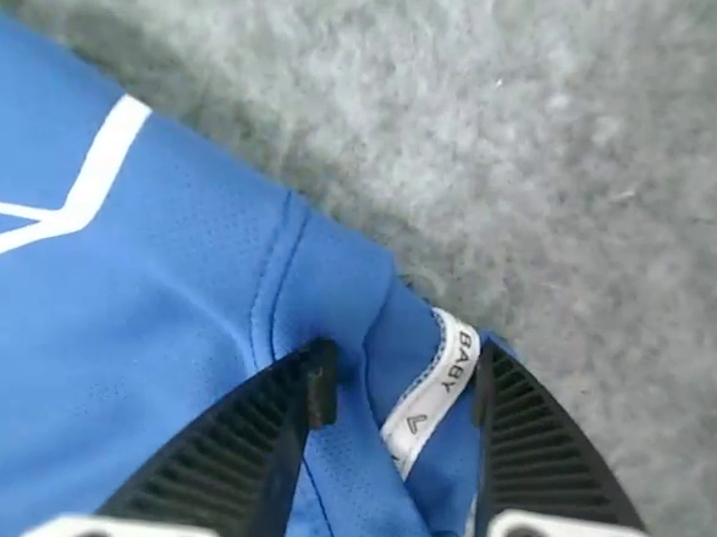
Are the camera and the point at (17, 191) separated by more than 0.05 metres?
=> Yes.
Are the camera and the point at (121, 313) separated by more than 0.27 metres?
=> No.
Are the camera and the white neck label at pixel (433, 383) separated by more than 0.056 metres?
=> Yes.
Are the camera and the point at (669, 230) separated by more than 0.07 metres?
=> Yes.
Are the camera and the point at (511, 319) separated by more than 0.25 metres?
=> No.
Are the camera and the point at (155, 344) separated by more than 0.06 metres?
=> Yes.
